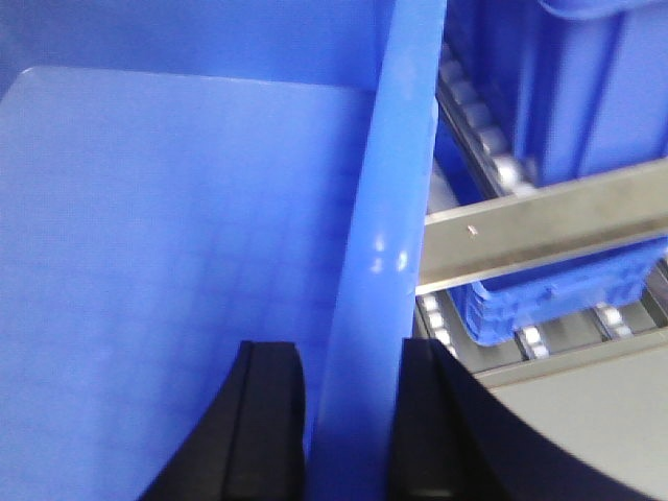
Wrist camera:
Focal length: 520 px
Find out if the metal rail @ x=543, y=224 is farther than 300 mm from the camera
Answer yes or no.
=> Yes.
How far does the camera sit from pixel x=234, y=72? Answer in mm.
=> 357
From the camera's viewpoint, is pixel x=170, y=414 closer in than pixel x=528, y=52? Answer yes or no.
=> Yes.
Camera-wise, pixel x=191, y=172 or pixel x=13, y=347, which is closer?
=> pixel x=13, y=347
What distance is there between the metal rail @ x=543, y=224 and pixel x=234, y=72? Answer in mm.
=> 277
